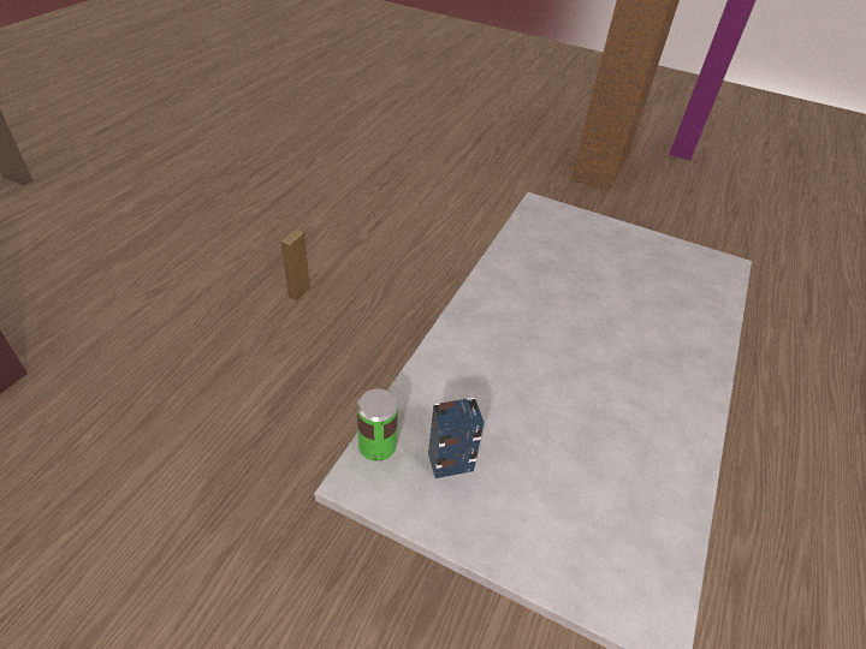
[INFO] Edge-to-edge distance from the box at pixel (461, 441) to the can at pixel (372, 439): 0.056m
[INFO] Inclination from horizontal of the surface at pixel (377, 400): 0°
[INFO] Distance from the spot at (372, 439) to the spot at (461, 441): 0.146m
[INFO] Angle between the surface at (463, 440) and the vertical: 0°
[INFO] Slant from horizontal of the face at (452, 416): 0°
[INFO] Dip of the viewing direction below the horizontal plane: 45°
